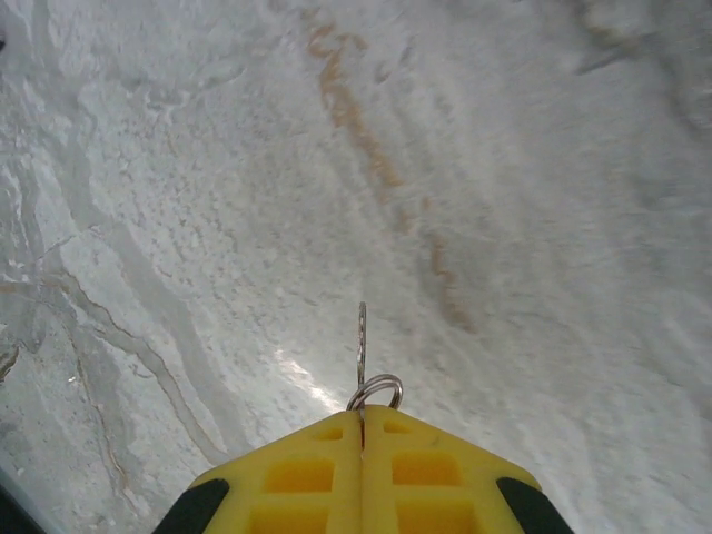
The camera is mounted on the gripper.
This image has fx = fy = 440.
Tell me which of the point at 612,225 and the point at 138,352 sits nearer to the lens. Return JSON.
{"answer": "point at 612,225"}
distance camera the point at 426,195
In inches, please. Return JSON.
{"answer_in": 5.7}
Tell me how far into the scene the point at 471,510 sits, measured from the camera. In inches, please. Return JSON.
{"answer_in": 2.3}
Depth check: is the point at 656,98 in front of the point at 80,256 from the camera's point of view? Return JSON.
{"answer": true}
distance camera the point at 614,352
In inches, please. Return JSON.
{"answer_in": 5.3}
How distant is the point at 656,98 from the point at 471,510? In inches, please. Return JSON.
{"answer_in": 5.3}
